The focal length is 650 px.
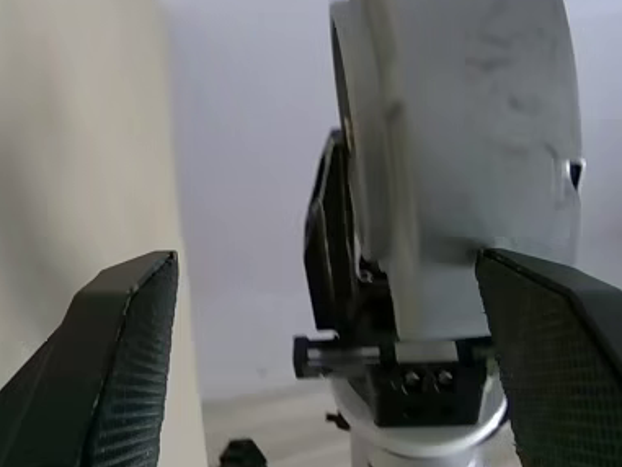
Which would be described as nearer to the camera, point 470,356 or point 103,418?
point 103,418

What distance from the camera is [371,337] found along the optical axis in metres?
0.21

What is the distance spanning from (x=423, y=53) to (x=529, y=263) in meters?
0.04

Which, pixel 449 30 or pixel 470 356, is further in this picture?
pixel 470 356

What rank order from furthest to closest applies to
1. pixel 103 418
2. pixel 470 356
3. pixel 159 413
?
1. pixel 470 356
2. pixel 159 413
3. pixel 103 418

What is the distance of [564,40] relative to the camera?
4.19 inches

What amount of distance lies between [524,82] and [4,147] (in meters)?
0.25

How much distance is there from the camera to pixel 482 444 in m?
0.27

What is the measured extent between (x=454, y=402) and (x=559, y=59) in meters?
0.16

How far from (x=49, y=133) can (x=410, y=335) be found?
0.29 m

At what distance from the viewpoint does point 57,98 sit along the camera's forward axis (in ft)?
1.20

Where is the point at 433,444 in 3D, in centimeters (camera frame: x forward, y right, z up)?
(25.8, 4.7, -8.3)

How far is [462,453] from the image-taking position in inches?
10.60

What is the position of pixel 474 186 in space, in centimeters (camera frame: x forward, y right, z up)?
(10.7, 2.6, 0.8)

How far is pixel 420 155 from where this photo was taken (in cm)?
10.5

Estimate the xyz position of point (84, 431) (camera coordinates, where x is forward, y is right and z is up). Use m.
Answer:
(0.060, -0.022, -0.019)

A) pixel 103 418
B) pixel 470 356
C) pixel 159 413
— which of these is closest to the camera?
pixel 103 418

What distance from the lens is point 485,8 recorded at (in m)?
0.11

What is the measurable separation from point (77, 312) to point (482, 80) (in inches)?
2.83

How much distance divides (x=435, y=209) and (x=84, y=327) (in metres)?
0.06

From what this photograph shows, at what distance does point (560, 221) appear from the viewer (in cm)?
10.8

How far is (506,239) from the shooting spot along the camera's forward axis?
0.354ft
